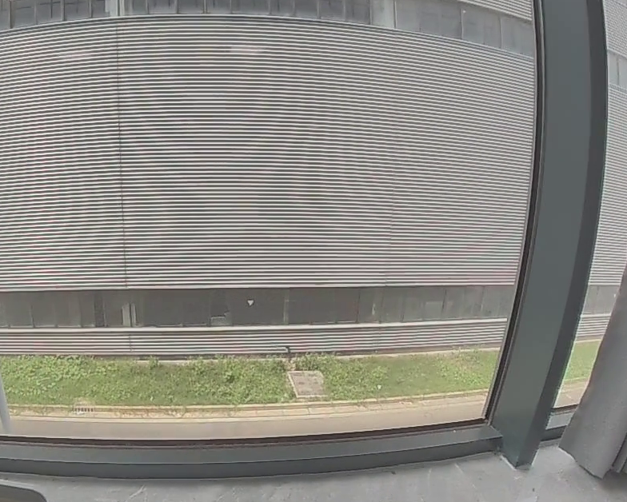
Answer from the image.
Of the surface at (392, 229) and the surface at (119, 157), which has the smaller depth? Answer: surface at (119, 157)
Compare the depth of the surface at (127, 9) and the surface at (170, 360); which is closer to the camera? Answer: surface at (127, 9)
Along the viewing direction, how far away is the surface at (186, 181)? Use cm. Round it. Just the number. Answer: 81
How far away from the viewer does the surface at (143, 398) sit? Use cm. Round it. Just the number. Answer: 87
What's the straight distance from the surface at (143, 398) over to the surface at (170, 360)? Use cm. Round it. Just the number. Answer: 12
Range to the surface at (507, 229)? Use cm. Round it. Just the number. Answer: 108
